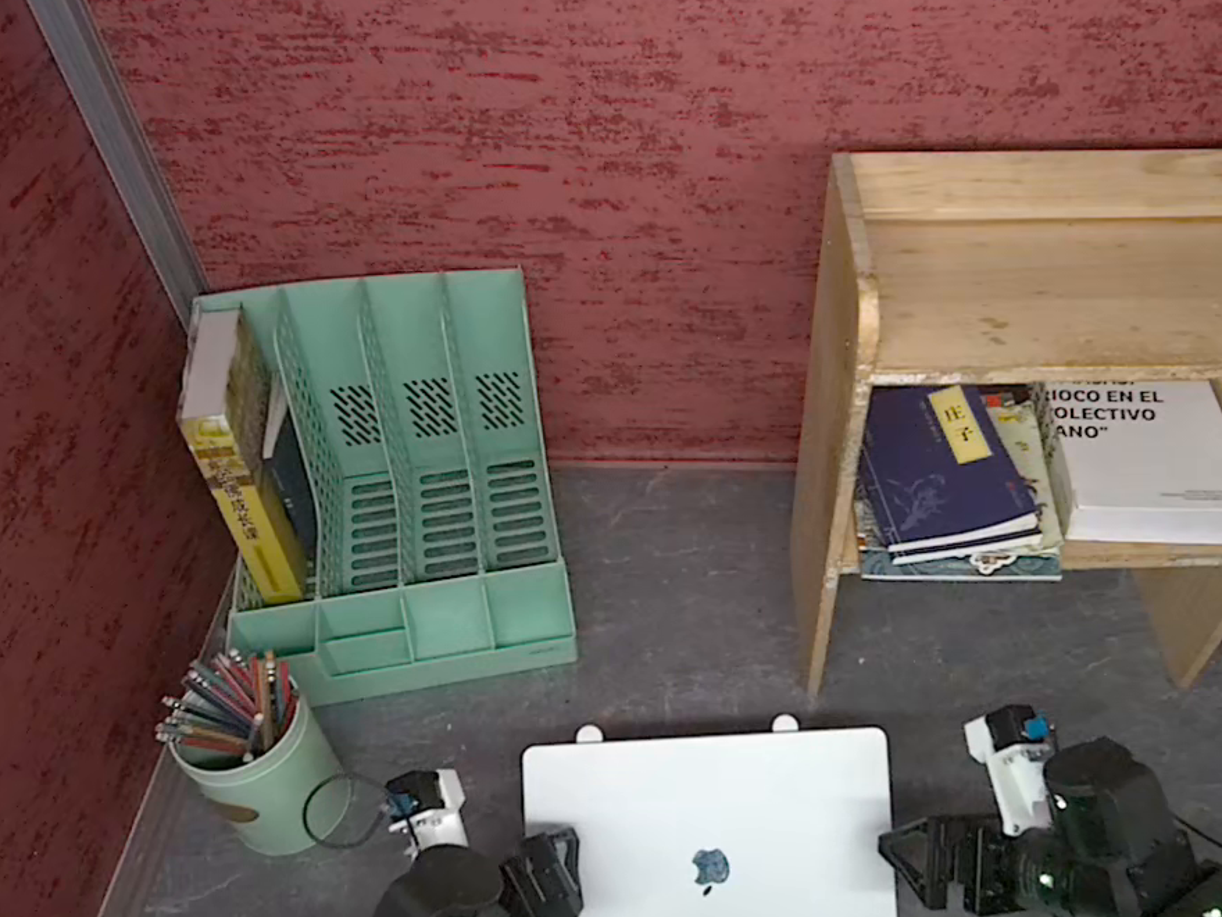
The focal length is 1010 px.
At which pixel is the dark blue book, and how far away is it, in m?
(942, 481), 0.888 m
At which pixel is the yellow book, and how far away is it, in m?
(210, 391), 0.913 m
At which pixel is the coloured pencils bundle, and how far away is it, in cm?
(228, 707), 86.5 cm
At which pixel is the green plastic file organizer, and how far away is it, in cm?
(407, 416), 116.5 cm
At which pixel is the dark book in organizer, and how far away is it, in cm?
(286, 460), 101.5 cm
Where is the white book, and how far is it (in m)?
(1139, 460), 0.894 m
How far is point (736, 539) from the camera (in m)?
1.17
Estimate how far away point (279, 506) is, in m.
1.03
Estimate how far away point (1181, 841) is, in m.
0.63
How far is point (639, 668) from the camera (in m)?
1.05
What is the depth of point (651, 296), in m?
1.08
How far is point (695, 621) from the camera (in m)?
1.09
